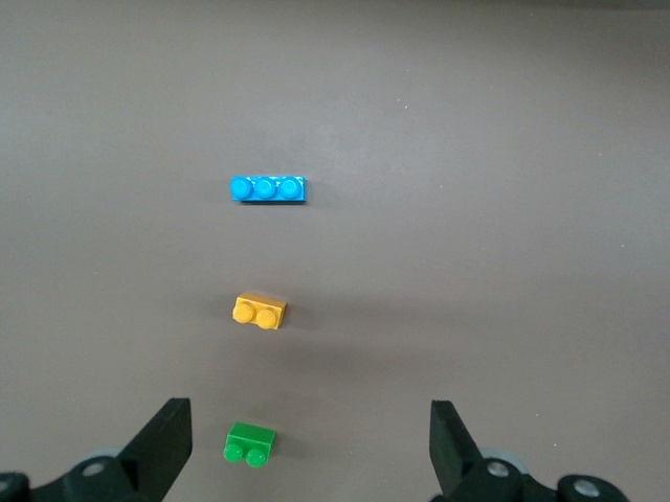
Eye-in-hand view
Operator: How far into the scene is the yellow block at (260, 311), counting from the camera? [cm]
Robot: The yellow block at (260, 311) sits about 54.1 cm away.
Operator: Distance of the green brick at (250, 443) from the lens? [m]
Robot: That's 0.563 m.
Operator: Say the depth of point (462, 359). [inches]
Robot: About 23.1 in.
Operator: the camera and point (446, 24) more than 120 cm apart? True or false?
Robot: false
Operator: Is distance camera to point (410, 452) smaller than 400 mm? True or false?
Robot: false
